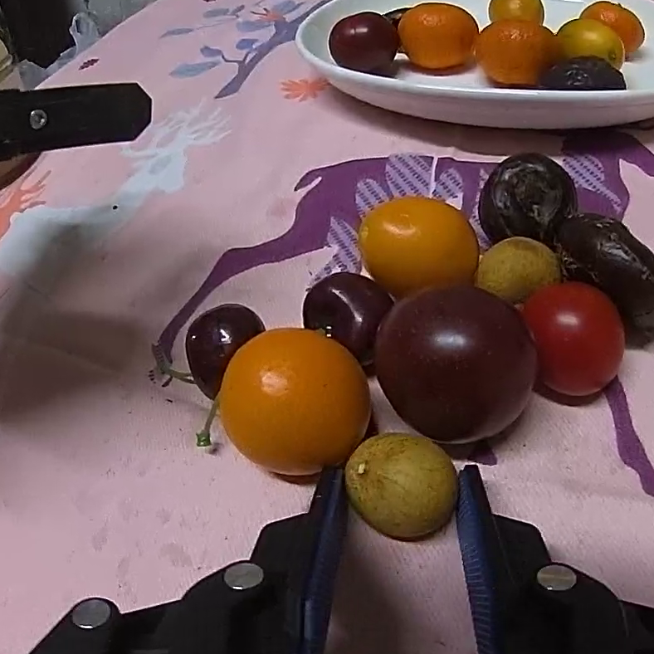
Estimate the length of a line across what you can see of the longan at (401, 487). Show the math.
Actual size ~ 2.6 cm
Edge pixels: (401, 432), (401, 540)
Size in pixels = 540 - 432 = 108 px
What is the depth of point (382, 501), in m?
0.112
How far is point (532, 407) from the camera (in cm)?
14.1
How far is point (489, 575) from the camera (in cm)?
7.9
